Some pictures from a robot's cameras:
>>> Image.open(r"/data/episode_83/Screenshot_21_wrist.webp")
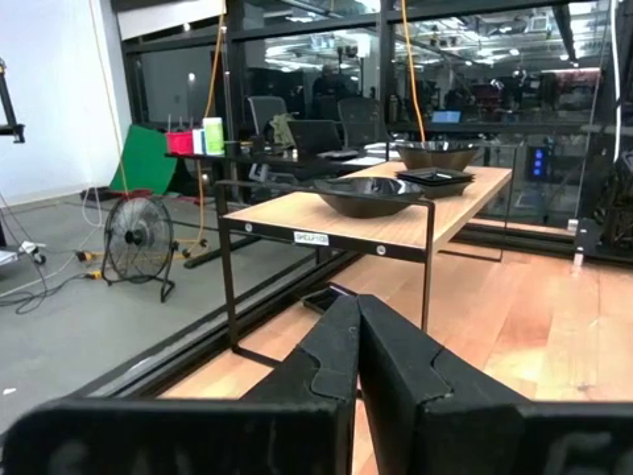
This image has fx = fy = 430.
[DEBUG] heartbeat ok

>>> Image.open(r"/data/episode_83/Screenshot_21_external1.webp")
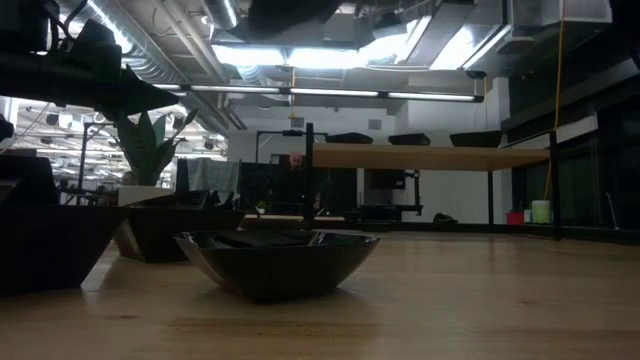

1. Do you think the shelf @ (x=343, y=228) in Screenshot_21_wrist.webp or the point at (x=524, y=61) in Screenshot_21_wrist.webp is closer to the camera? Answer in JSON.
{"result": "shelf @ (x=343, y=228) in Screenshot_21_wrist.webp"}
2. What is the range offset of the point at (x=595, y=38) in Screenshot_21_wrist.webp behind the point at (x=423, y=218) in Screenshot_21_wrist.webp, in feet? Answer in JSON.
{"result_ft": 8.7}
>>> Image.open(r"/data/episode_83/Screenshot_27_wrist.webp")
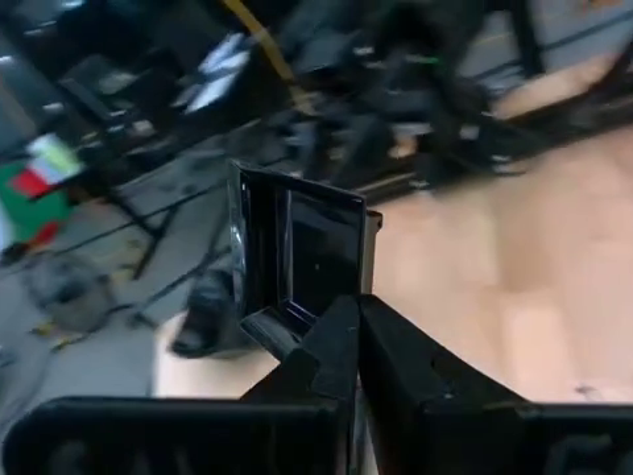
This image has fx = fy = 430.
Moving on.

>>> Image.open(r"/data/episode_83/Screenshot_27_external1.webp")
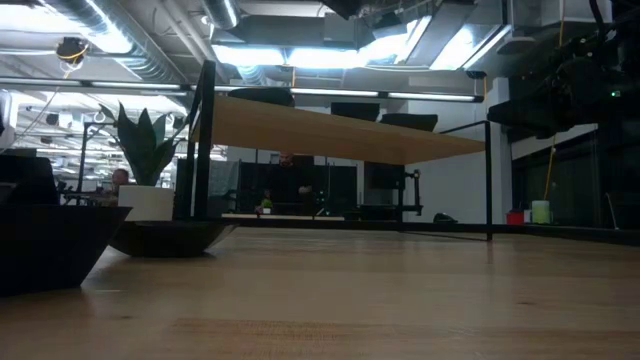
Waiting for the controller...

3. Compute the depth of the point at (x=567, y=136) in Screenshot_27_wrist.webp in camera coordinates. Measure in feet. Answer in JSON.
{"result_ft": 1.7}
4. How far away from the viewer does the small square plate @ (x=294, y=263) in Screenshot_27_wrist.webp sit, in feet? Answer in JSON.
{"result_ft": 0.4}
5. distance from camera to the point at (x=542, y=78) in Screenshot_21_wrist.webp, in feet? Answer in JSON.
{"result_ft": 10.6}
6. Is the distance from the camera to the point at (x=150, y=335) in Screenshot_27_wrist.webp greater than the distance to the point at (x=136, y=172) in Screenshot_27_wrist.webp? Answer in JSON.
{"result": false}
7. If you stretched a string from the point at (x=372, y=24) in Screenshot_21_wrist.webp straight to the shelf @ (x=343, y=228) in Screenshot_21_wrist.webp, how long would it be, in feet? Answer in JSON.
{"result_ft": 11.9}
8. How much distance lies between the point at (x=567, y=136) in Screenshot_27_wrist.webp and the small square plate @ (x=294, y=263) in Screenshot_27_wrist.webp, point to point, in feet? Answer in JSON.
{"result_ft": 1.7}
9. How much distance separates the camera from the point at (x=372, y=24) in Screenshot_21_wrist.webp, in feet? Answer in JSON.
{"result_ft": 11.5}
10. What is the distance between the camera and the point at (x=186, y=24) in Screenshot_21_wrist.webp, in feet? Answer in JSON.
{"result_ft": 13.8}
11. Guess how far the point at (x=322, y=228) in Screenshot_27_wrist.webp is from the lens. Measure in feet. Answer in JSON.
{"result_ft": 0.4}
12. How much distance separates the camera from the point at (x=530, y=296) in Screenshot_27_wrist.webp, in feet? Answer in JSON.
{"result_ft": 1.4}
